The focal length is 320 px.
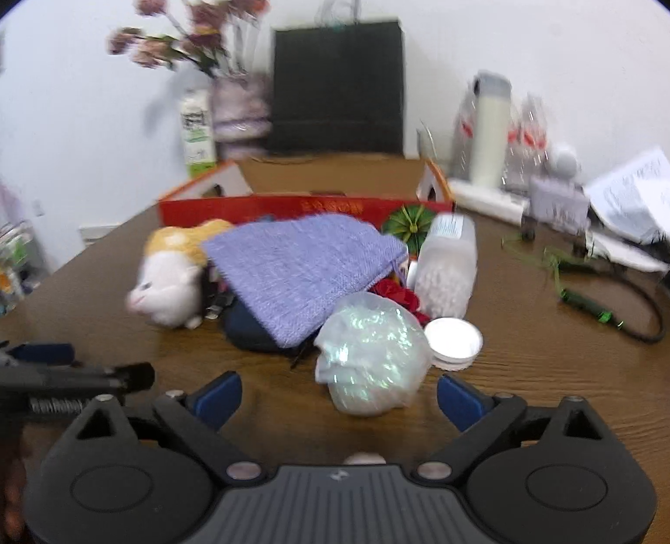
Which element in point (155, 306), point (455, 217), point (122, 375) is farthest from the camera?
point (455, 217)

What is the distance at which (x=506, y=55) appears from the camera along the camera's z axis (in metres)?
0.491

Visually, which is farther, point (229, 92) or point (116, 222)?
point (116, 222)

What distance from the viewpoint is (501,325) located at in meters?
0.241

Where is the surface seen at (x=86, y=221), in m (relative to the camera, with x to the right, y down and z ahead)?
(-0.996, -0.228, 1.010)

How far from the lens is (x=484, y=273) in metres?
0.313

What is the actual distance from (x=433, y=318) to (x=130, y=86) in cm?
102.8

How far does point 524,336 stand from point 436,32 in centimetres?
62.1

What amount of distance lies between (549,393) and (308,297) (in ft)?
0.587

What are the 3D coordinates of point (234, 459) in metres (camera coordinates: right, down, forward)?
(-0.021, 0.038, 0.057)

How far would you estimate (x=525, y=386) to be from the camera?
0.184 meters

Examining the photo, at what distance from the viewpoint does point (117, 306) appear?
0.282 meters

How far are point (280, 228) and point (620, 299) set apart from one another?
1.232 feet

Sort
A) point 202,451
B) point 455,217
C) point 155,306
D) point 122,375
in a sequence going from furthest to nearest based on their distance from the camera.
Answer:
1. point 455,217
2. point 155,306
3. point 122,375
4. point 202,451

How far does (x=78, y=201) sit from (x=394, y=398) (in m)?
1.384

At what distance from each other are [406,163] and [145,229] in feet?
1.434

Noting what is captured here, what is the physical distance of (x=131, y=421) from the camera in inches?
2.75

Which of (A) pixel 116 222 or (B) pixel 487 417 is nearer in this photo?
(B) pixel 487 417

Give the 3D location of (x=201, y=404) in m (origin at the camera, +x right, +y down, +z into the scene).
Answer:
(-0.044, 0.043, 0.094)

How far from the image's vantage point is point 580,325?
0.769ft

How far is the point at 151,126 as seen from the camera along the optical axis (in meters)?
0.764

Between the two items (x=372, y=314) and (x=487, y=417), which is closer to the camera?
(x=487, y=417)

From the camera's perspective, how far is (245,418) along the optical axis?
6.91 inches
